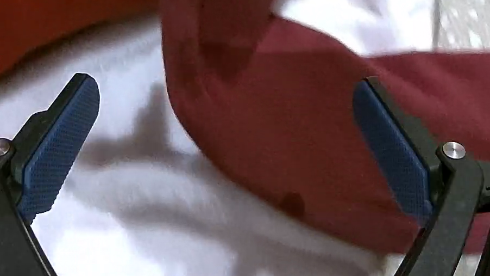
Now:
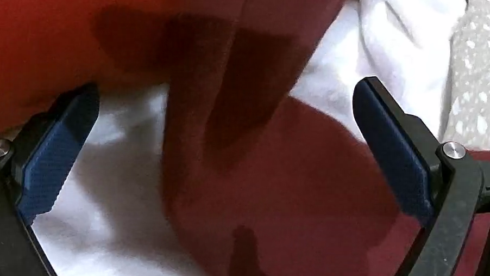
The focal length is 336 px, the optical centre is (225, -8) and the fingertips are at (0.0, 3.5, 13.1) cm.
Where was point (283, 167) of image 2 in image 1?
[279, 74]
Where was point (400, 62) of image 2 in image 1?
out of view
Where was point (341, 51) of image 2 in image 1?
out of view
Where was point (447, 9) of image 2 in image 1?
out of view
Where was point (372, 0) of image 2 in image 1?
out of view
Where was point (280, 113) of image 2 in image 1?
[272, 30]
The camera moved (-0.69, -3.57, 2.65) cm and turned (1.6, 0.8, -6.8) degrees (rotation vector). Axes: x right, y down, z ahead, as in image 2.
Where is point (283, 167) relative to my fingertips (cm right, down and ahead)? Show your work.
Match in image 1: (279, 74)
Lens distortion: too large to triangulate
Estimated depth ~ 15.4 cm
Right of the camera ~ 3.0 cm
Down from the camera ~ 8.9 cm
From the fingertips = (right, down, depth) - fingertips = (3.0, 8.9, 15.4) - (0.0, 3.5, 13.1) = (3.0, 5.4, 2.3) cm
Would closing now pinch that exact spot? no
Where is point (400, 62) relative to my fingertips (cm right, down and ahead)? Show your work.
Match in image 1: out of view, so can't triangulate
Estimated depth ~ 20.6 cm
Right of the camera ~ 12.1 cm
Down from the camera ~ 4.8 cm
From the fingertips = (right, down, depth) - fingertips = (12.1, 4.8, 20.6) - (0.0, 3.5, 13.1) = (12.1, 1.3, 7.5) cm
Would closing now pinch that exact spot? no
